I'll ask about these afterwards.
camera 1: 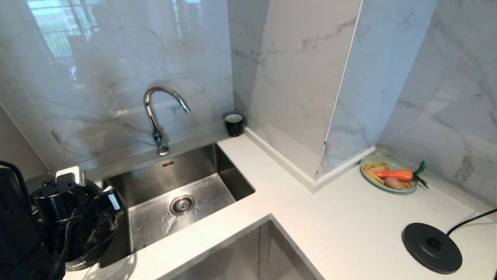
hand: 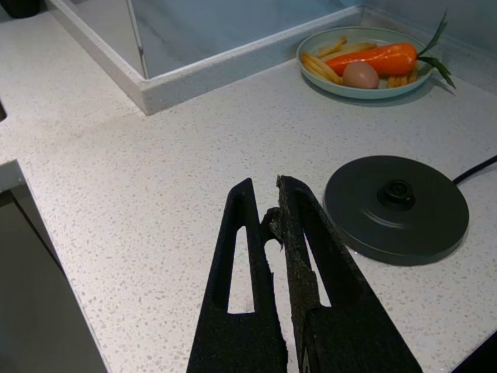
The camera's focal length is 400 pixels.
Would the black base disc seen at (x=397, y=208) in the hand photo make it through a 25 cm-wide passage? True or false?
true
